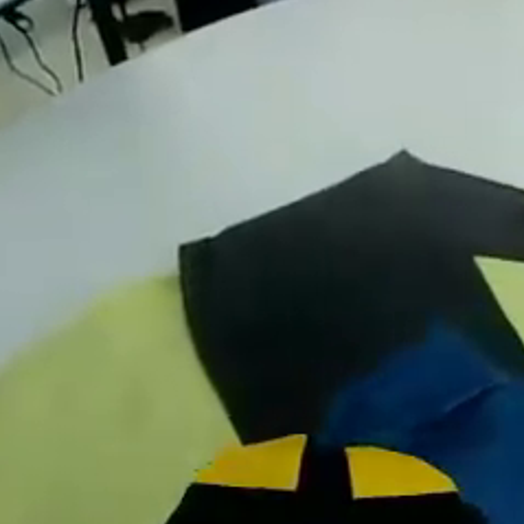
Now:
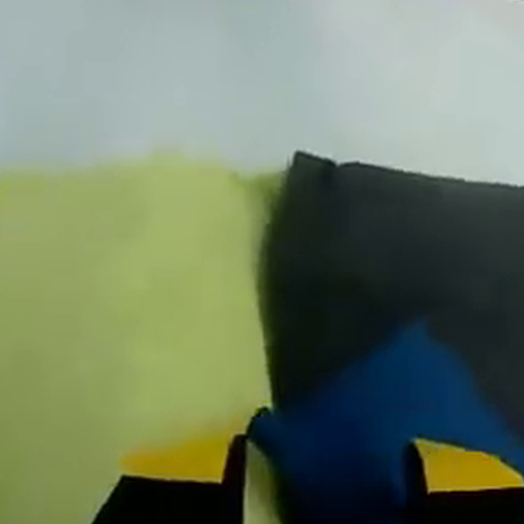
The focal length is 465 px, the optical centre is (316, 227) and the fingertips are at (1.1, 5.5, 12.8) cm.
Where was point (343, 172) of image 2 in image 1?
[219, 242]
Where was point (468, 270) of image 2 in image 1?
[356, 258]
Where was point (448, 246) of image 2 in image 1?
[330, 249]
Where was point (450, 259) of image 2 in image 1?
[336, 259]
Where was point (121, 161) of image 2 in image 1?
[72, 313]
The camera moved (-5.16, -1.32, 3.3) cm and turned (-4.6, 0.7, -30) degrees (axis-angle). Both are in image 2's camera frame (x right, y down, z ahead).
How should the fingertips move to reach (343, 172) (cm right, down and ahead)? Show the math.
Same point in image 1: (219, 242)
Lens distortion: small
Without the rotation = (219, 242) rotated by (4.6, -0.7, 30) degrees = (228, 154)
Parallax in x = 228 - 343 = -115 px
Pixels from centre = 228 - 316 = -88 px
Depth = (focal length * move right - pixels from centre * move ahead) / parallax = (465 * (-5.16) - (-88) * 3.3) / (-115) = (-2399.4 - (-290.4)) / (-115) = -2109 / (-115) = 18.3 cm
Right of the camera = (x - centre x) * depth / focal length = (343 - 316) * 18.3 / 465 = 1.1 cm
Down from the camera = (y - centre y) * depth / focal length = (172 - 227) * 18.3 / 465 = -2.2 cm
From the fingertips = (right, down, depth) - fingertips = (1.1, -2.2, 18.3) - (1.1, 5.5, 12.8) = (0.0, -7.7, 5.5) cm
Would closing now pinch that exact spot? no
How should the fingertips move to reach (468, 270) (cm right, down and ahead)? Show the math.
Same point in image 1: (356, 258)
Lens distortion: small
Without the rotation = (356, 258) rotated by (4.6, -0.7, 30) degrees = (339, 237)
Parallax in x = 339 - 468 = -129 px
Pixels from centre = 339 - 316 = 23 px
Depth = (focal length * move right - pixels from centre * move ahead) / parallax = (465 * (-5.16) - 23 * 3.3) / (-129) = (-2399.4 - 75.9) / (-129) = -2475.3 / (-129) = 19.2 cm
Right of the camera: about 6.5 cm
Down from the camera: about 1.9 cm
From the fingertips = (right, down, depth) - fingertips = (6.5, 1.9, 19.2) - (1.1, 5.5, 12.8) = (5.4, -3.6, 6.4) cm
Would closing now pinch that exact spot? no
